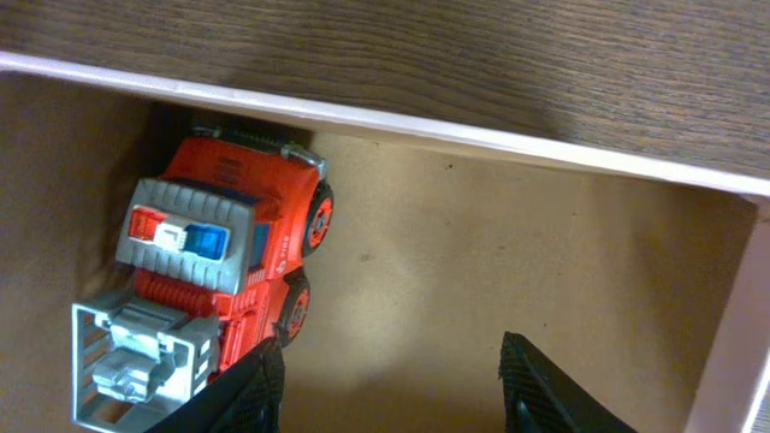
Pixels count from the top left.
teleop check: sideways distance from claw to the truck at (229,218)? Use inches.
Left by 1.9 in
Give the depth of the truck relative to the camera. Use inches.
4.9 in
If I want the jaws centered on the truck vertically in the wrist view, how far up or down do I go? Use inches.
Up by 0.7 in
